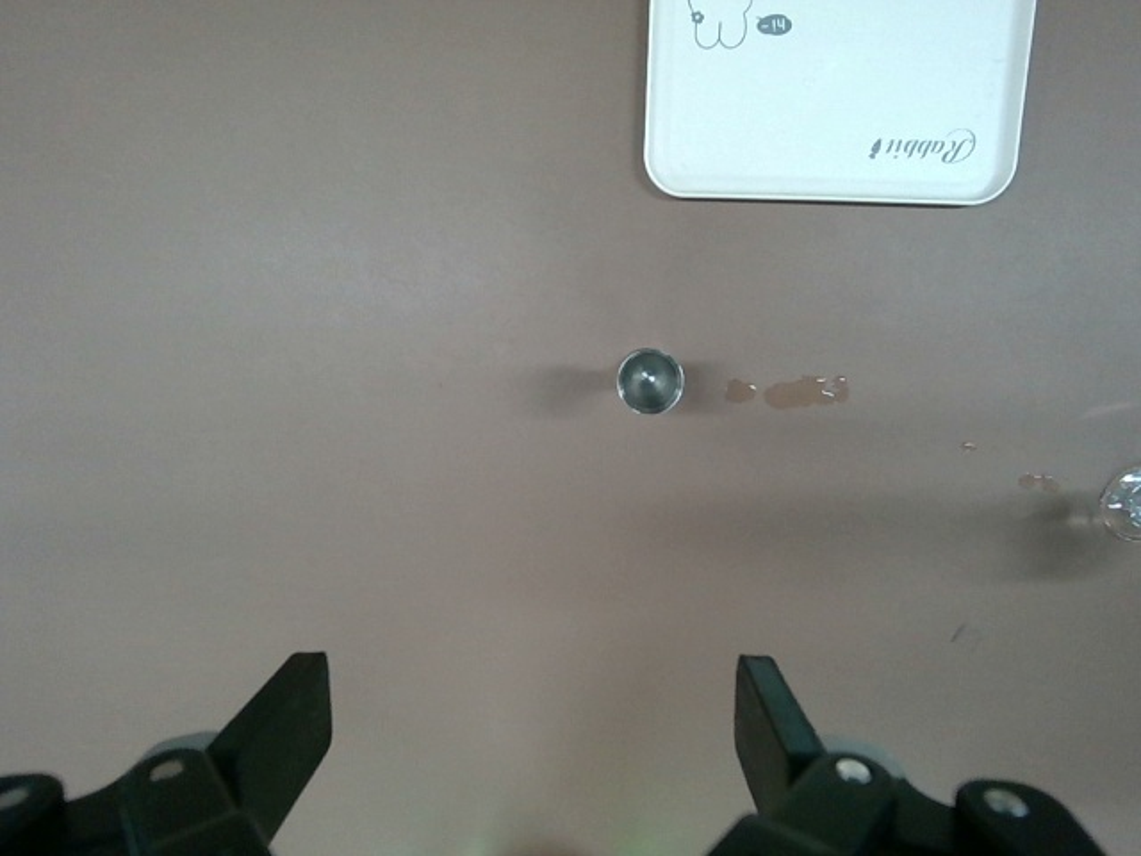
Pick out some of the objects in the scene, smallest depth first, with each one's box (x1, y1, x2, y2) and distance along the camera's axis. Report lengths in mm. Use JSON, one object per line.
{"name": "small metal cup", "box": [617, 348, 685, 416], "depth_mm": 509}
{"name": "white plastic tray", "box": [645, 0, 1036, 205], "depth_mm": 571}

